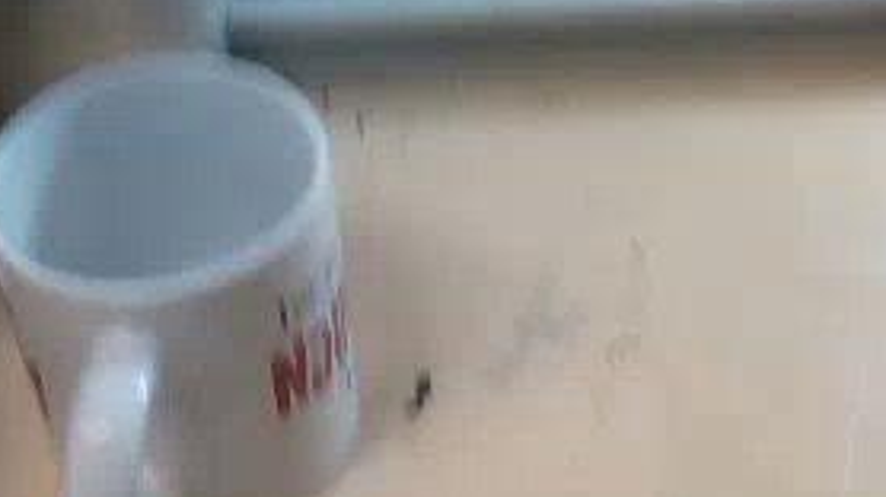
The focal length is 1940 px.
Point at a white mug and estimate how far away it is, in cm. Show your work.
Pixel: (186, 320)
Opposite edges: (32, 376), (344, 284)
Span in the image = √((344 - 32)² + (376 - 284)²) = 325 px
Actual span ≈ 7.5 cm
Distance = focal length × actual span / span in the image = 1940 × 7.5 / 325 = 44.8 cm
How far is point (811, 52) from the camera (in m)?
0.600
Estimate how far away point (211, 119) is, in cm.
48.3
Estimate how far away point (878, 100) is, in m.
0.586
